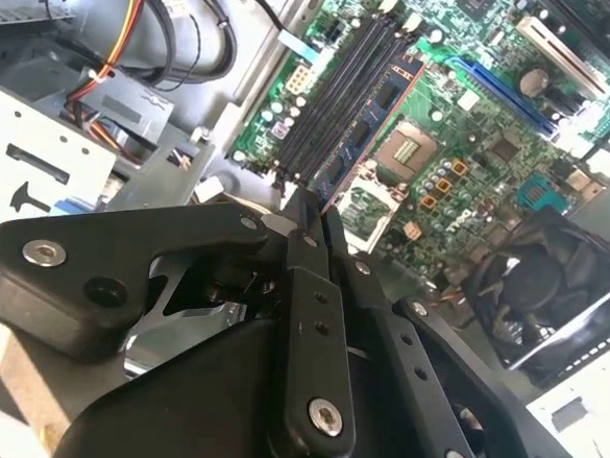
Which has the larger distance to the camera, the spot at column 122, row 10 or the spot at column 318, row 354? spot at column 122, row 10
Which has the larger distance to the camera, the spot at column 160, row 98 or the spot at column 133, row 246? spot at column 160, row 98
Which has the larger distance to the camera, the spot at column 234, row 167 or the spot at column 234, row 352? spot at column 234, row 167
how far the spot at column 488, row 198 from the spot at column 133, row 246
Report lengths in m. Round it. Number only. 0.34
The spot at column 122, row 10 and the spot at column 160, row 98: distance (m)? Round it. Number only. 0.08
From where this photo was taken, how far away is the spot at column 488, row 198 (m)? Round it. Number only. 0.36
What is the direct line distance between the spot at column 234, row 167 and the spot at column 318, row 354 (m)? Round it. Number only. 0.30
